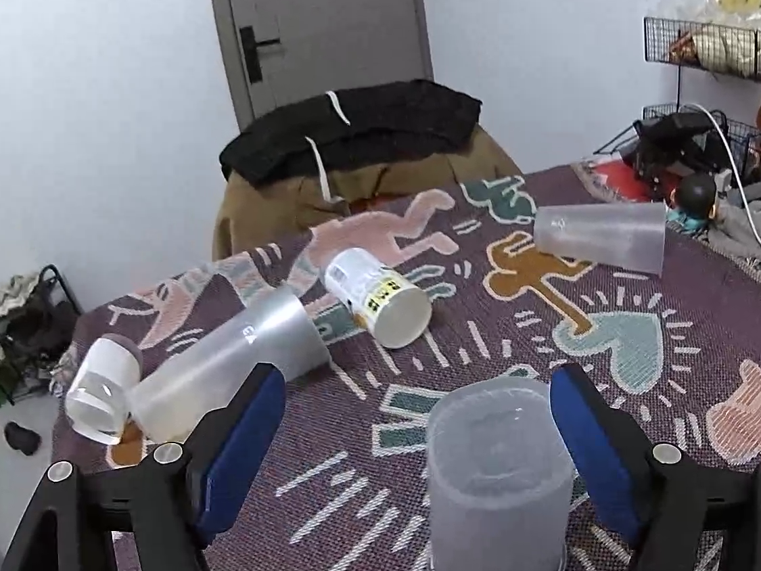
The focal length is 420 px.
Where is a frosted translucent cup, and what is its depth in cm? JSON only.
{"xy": [623, 235], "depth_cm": 40.9}
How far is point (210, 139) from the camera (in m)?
1.50
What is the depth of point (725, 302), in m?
0.36
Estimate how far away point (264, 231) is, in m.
0.69
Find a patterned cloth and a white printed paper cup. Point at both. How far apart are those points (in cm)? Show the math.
Patterned cloth: at (721, 367), depth ≈ 29.3 cm
White printed paper cup: at (379, 297), depth ≈ 36.5 cm
Offset across the image ≈ 31.5 cm
Depth offset = 36.5 − 29.3 = 7.2 cm
Distance = √(offset across the image² + depth offset²) = √(31.5² + 7.2²) = 32.3 cm
